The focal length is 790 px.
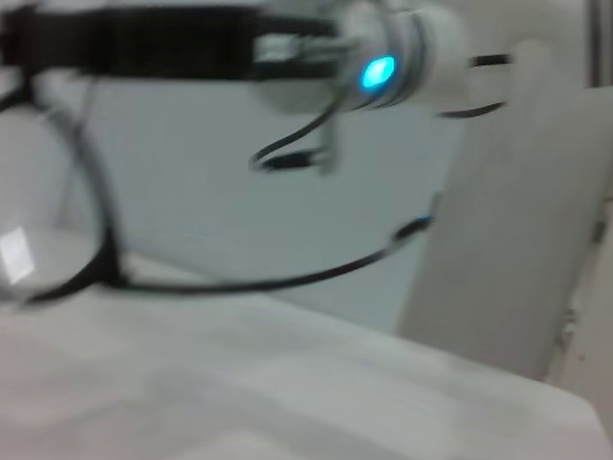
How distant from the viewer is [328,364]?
0.67m

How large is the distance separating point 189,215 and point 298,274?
0.13m

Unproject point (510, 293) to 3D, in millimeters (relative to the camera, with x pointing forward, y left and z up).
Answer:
(1795, -453, -142)

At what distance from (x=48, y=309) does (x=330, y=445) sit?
252 millimetres

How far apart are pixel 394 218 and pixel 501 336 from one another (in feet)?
3.61

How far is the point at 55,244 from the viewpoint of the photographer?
0.81m

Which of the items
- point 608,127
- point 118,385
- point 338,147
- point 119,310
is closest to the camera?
point 118,385

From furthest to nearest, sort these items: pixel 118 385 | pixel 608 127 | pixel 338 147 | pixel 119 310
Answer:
pixel 608 127, pixel 338 147, pixel 119 310, pixel 118 385

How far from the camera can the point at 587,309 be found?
1.85 metres

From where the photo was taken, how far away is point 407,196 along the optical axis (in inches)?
31.36

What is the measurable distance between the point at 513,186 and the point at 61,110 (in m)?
1.14

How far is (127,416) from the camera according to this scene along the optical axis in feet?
1.56

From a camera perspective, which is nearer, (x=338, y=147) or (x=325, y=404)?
(x=325, y=404)

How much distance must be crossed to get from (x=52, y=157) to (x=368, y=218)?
33.7 cm

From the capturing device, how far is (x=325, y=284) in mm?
822

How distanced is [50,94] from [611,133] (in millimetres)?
1407

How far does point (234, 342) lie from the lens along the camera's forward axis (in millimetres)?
663

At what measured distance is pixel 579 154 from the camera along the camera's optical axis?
1801 millimetres

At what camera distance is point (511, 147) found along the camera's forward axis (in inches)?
66.54

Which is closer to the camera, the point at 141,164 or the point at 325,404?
the point at 325,404

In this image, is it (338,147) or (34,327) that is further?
(338,147)

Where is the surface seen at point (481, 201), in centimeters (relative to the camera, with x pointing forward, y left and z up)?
(168.0, -36.7, 6.1)

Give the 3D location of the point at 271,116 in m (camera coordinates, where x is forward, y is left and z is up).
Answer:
(0.816, 0.036, 0.117)
